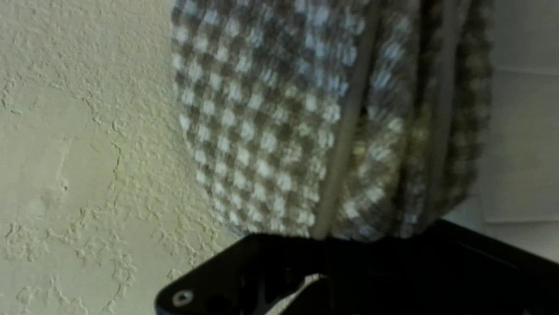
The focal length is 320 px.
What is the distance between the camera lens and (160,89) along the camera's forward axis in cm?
19.9

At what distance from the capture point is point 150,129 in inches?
7.59

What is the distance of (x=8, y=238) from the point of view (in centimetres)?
16.7

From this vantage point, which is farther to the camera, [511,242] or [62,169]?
[511,242]

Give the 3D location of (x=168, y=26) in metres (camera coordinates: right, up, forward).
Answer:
(-0.074, 0.087, 0.210)

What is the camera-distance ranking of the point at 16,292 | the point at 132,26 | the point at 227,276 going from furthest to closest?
the point at 132,26, the point at 16,292, the point at 227,276

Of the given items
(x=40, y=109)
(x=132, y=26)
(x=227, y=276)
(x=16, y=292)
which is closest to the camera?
(x=227, y=276)

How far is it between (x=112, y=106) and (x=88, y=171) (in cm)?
4.1

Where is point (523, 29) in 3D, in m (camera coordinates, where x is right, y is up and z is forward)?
(0.189, 0.102, 0.251)

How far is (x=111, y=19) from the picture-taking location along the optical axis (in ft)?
0.666

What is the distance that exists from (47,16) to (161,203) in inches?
5.31

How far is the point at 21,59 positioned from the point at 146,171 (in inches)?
3.86

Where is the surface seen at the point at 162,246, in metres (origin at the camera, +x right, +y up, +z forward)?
(-0.067, -0.049, 0.180)

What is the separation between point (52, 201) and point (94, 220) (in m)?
0.025

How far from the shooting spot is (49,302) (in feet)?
0.539

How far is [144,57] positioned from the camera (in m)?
0.202

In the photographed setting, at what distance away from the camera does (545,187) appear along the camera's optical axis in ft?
0.725

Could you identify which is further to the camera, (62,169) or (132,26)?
(132,26)

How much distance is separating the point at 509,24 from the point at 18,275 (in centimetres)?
36.2

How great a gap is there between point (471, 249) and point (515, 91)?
187 millimetres

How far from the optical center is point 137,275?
174 mm

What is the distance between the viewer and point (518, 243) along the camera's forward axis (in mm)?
207
